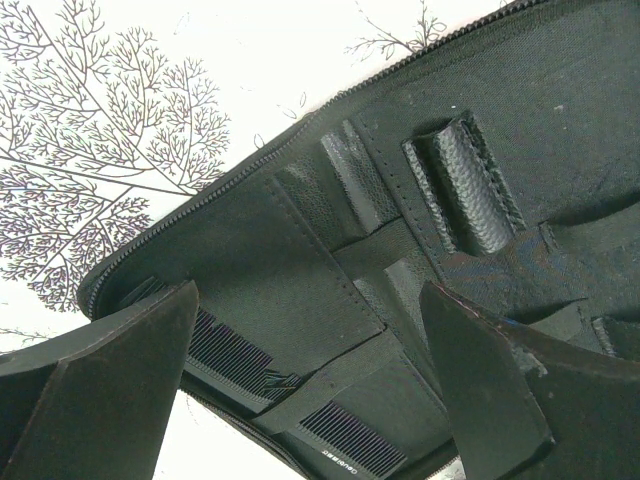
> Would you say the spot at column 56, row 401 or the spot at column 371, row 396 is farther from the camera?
spot at column 371, row 396
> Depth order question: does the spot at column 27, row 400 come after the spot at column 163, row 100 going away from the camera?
no
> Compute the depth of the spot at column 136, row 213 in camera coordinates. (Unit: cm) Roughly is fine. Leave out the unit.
14
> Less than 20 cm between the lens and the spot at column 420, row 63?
yes
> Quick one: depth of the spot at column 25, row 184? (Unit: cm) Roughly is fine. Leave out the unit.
12
